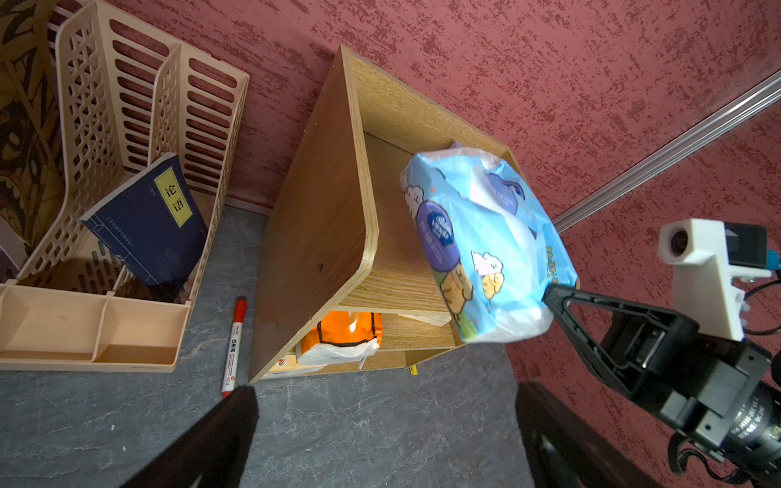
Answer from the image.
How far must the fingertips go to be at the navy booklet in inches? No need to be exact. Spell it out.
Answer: seventeen inches
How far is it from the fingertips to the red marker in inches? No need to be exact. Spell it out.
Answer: eighteen inches
